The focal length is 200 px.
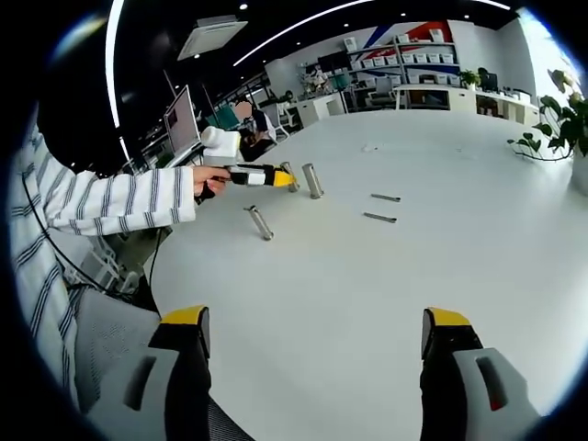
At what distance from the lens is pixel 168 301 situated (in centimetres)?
27.3

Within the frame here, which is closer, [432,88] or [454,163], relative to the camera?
[454,163]

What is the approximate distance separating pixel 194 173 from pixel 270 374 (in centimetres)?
32.8

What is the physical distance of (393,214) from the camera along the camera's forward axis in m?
0.264

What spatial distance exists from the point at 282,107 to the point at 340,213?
360.4 centimetres

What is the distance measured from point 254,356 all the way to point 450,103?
301.8cm

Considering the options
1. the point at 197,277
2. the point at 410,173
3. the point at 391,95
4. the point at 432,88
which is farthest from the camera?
the point at 391,95

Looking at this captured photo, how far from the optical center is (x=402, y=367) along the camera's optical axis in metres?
0.118

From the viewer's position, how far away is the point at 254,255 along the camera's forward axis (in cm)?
29.6

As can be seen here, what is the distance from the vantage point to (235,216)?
1.375 ft

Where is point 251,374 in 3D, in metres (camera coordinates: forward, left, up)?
(0.152, 0.057, -0.155)

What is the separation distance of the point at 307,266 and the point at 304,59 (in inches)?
243.33

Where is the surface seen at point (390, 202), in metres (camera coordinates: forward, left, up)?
(0.285, -0.131, 0.035)

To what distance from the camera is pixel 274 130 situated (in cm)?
241.3

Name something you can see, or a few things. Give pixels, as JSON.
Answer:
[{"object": "striped sleeve", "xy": [111, 207]}]

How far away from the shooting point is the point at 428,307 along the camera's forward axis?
15.0 cm

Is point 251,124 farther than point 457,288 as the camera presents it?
Yes

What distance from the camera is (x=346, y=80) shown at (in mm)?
3460
